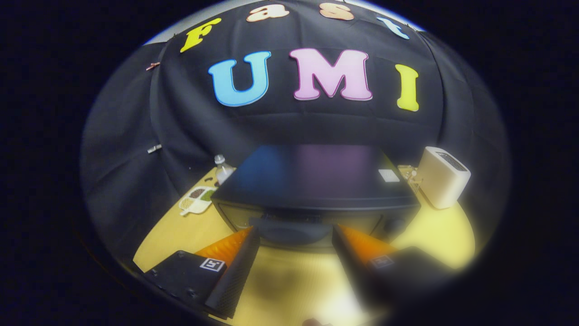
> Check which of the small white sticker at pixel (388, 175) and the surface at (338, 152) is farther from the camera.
The surface at (338, 152)
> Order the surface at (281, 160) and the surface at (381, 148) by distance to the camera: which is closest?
The surface at (281, 160)
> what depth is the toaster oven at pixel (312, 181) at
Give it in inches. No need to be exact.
Roughly 8 inches
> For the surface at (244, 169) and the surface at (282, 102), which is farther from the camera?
The surface at (282, 102)
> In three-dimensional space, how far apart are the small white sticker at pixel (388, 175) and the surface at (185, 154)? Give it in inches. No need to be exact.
Roughly 37 inches
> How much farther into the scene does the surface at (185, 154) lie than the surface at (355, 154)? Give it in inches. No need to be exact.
Roughly 16 inches
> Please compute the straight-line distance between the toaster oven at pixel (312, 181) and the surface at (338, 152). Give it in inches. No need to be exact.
Roughly 5 inches
